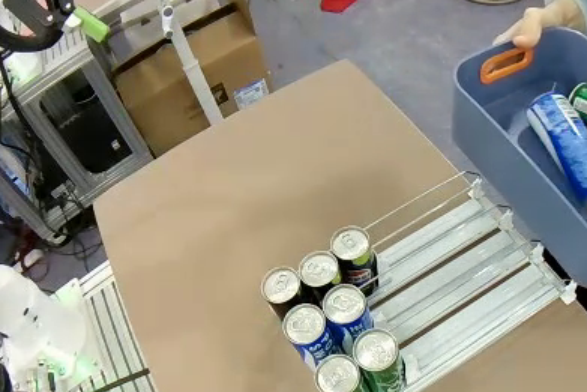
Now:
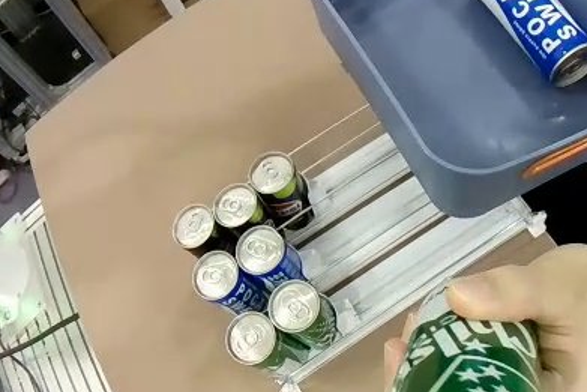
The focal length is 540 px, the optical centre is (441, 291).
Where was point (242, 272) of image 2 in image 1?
[328, 322]
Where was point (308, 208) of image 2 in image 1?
[375, 277]
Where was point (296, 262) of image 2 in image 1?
[371, 318]
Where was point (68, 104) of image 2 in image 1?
[132, 181]
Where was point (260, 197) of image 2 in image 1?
[340, 263]
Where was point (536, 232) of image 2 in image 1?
[568, 299]
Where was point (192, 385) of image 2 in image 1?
out of view
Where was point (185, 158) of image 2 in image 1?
[255, 234]
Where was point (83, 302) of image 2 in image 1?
[153, 357]
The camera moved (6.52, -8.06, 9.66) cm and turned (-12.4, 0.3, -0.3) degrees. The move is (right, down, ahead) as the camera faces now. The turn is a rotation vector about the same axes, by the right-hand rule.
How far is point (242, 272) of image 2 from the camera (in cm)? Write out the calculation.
In image 1: (328, 322)
Lens distortion: too large to triangulate
Depth by eye ≈ 52.6 cm
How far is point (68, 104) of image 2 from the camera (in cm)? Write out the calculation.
In image 1: (132, 181)
Lens distortion: too large to triangulate
Depth by eye ≈ 74.4 cm
